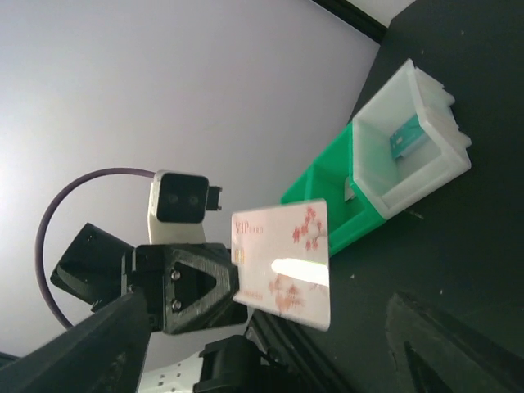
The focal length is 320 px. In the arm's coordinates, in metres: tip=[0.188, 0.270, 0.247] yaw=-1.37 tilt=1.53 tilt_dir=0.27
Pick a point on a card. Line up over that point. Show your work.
Card: at (279, 241)
Where the gripper would land: right of the image
Error right in the image ≈ -0.018 m
Error up in the image ≈ 0.063 m
Image right, in the arm's axes = (cos(yaw), sin(yaw)) = (cos(-1.37), sin(-1.37)) = (0.199, -0.980)
Image up, in the arm's axes = (-sin(yaw), cos(yaw)) = (0.980, 0.199)
Move = error right × image right + error up × image up = -0.018 × (0.199, -0.980) + 0.063 × (0.980, 0.199) = (0.058, 0.030) m
Goal = tip + move = (0.188, 0.270) + (0.058, 0.030) = (0.246, 0.300) m
Distance to move = √(0.058² + 0.030²) = 0.065 m
Lined up to begin with (within 0.02 m)? 0.065 ≥ 0.02, so no
